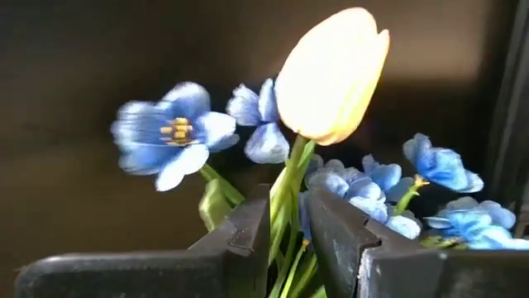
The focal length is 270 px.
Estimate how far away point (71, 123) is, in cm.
10.2
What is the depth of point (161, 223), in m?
0.125
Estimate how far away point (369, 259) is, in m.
0.057
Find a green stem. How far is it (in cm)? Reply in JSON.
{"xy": [208, 170], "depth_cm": 11.2}
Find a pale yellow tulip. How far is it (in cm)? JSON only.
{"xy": [329, 74], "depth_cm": 9.3}
